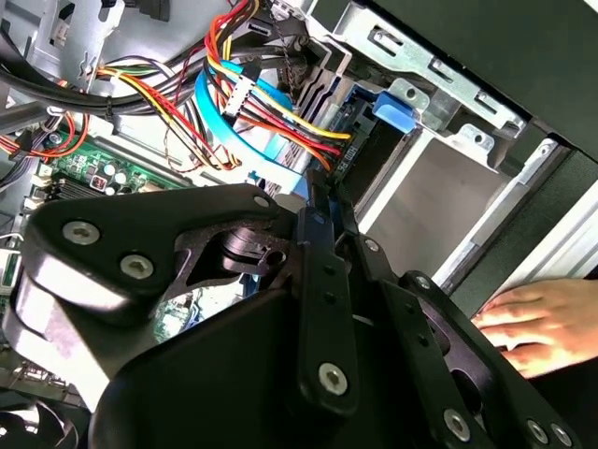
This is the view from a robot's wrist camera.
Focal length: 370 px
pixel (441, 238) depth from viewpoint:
0.21 metres
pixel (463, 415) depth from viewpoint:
0.07 metres
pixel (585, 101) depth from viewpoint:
0.13 metres
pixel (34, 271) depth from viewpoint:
0.07 metres
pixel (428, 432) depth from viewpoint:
0.06 metres
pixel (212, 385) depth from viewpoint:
0.06 metres
